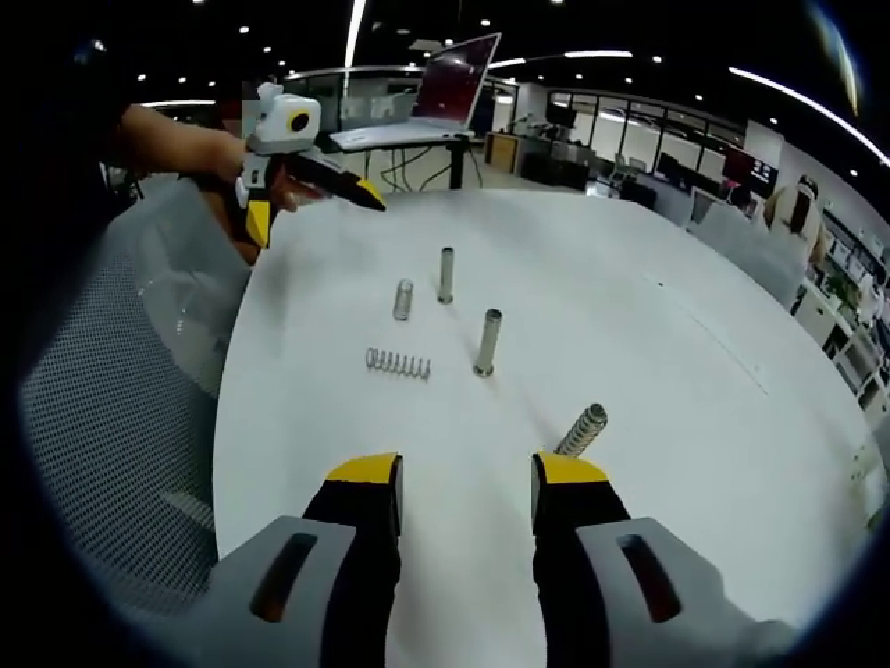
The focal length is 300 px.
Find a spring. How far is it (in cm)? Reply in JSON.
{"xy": [381, 361], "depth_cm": 23.3}
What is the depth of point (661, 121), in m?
3.258
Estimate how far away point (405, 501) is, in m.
0.151
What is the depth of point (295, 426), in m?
0.180
